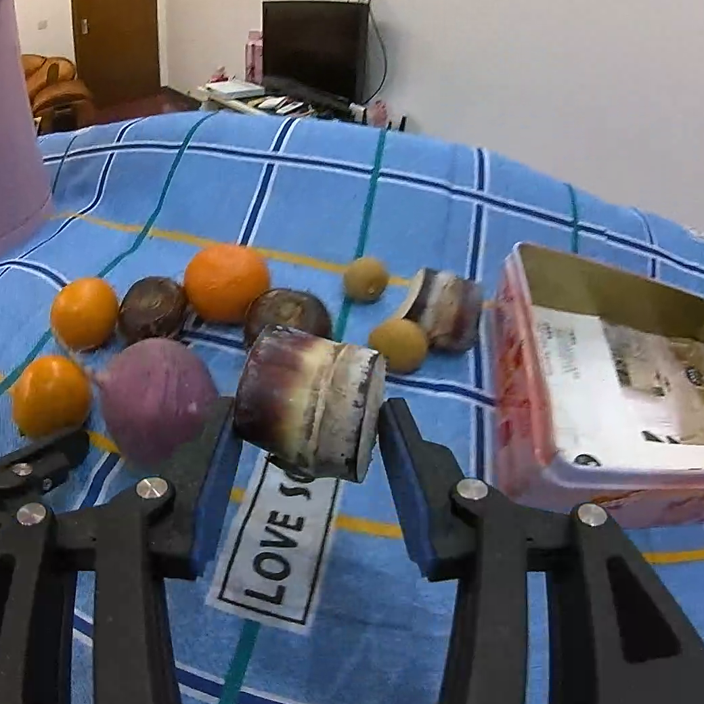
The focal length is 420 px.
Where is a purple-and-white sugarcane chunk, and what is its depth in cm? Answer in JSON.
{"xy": [309, 401], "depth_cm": 9.7}
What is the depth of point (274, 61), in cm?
189.6
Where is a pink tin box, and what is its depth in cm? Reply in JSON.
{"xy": [634, 377], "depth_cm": 19.9}
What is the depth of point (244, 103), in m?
1.92
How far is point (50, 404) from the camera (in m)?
0.15
